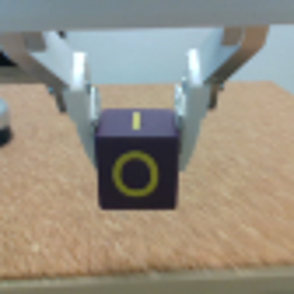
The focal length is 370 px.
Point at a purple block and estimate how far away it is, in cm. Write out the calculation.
Position in the image: (138, 162)
Opposite edges: (96, 159), (176, 159)
Apparent size = 176 − 96 = 80 px
True size ≈ 3.9 cm
Depth = focal length × true size ÷ apparent size = 370 × 3.9 ÷ 80 = 18.0 cm
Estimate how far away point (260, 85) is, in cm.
60.3
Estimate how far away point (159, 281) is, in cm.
21.2
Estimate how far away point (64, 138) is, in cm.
39.9
